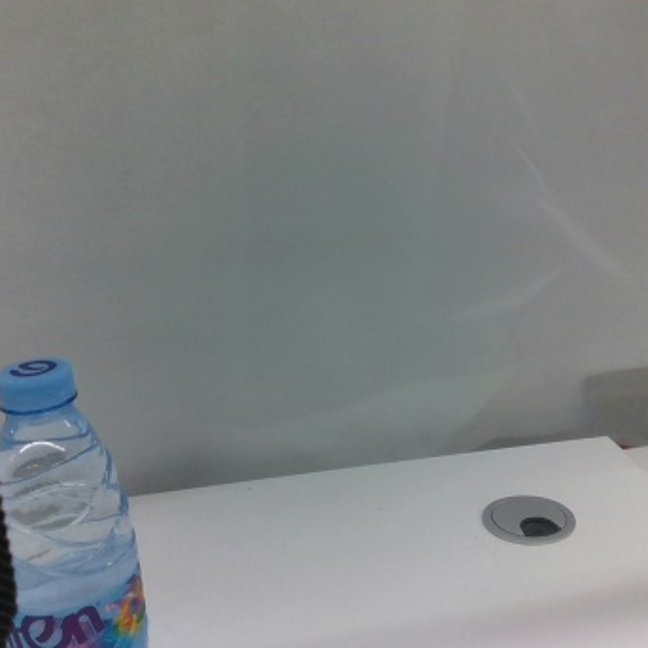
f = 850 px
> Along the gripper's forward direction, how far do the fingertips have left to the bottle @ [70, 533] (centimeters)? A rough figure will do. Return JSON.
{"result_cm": 19}
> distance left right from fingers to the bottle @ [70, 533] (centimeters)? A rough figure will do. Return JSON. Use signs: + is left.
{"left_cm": 11}
